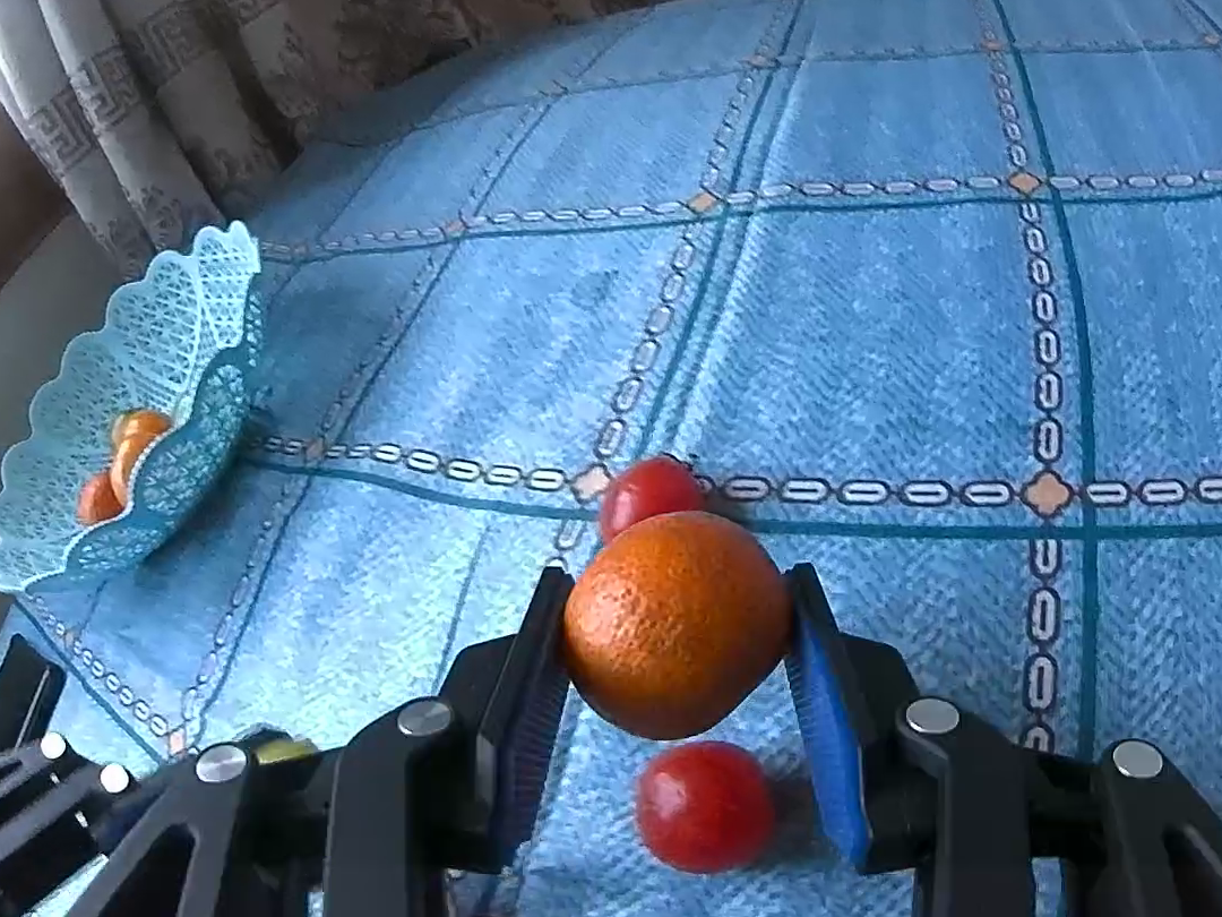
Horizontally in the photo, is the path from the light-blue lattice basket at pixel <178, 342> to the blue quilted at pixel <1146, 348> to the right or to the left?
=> right
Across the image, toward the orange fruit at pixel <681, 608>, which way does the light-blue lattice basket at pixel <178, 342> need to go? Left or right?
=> right
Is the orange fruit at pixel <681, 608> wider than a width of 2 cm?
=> yep
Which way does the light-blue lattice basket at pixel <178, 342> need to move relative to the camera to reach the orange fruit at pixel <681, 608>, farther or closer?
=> closer
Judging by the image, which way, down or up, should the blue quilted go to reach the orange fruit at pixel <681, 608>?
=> down
